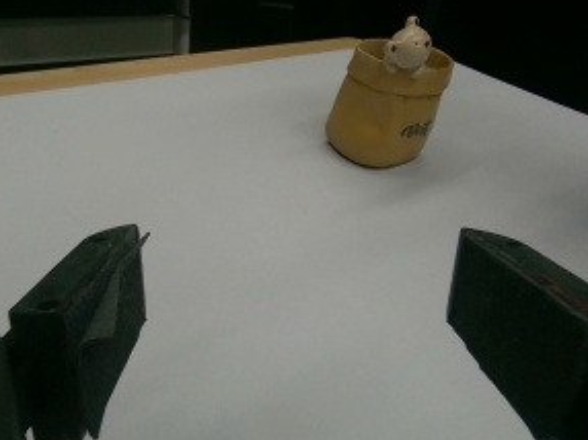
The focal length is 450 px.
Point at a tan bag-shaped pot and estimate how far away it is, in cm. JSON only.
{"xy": [385, 110], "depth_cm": 32.0}
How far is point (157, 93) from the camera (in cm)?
41.1
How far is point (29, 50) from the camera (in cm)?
151.0
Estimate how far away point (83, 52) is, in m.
1.593
